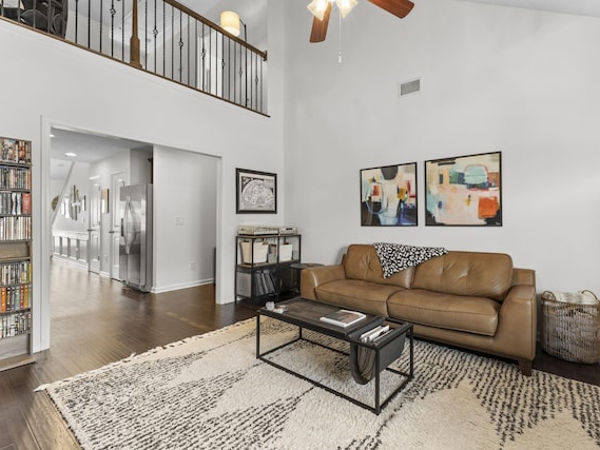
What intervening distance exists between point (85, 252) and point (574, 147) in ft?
28.8

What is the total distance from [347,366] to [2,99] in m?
3.45

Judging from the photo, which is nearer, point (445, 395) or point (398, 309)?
point (445, 395)

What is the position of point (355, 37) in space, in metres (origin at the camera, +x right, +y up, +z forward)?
(0.76, 2.54, 4.18)

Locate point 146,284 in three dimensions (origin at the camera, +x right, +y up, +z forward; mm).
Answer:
(-2444, -939, 4987)

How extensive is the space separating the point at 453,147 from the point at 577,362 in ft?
7.35

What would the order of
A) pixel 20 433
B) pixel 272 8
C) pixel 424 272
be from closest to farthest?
pixel 20 433 < pixel 424 272 < pixel 272 8

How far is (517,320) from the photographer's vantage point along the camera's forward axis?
2.27 meters

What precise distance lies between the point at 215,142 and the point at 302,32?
2320 millimetres

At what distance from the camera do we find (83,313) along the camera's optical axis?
3851mm

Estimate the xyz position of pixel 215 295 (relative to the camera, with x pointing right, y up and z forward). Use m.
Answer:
(-1.26, -1.06, 4.67)

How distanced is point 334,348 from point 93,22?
754 cm

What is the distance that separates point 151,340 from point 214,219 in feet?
10.0

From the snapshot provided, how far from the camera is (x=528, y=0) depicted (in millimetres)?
2725

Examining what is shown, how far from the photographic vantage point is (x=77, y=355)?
2675 mm

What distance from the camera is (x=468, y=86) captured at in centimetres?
328

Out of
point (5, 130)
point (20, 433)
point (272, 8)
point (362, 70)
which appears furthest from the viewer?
point (272, 8)

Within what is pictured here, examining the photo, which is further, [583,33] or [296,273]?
[296,273]

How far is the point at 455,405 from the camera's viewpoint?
190 centimetres

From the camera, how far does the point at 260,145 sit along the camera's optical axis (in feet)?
15.5

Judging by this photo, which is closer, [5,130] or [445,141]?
[5,130]

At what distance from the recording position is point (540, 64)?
2.87m

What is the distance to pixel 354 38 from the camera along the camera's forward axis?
4.19 meters
